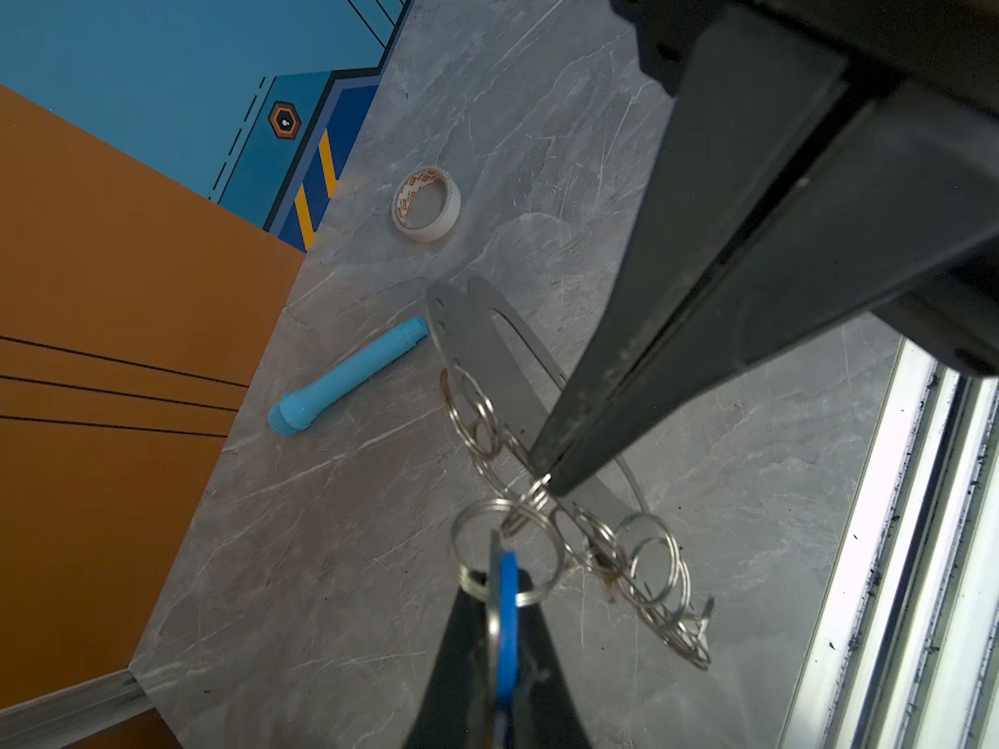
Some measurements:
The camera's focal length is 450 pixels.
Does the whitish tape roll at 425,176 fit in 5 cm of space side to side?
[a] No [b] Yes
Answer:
a
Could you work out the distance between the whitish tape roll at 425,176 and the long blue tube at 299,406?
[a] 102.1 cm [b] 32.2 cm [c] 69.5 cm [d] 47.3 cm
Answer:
b
